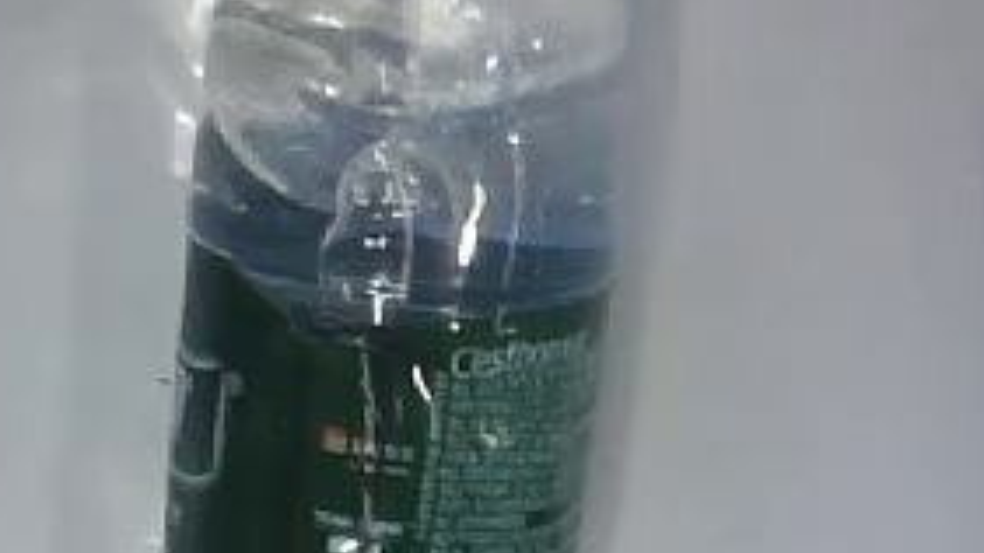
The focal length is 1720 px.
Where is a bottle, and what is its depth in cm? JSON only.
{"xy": [418, 50], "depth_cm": 22.1}
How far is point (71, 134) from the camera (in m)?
0.269
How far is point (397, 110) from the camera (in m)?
0.220
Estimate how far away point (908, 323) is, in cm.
28.6
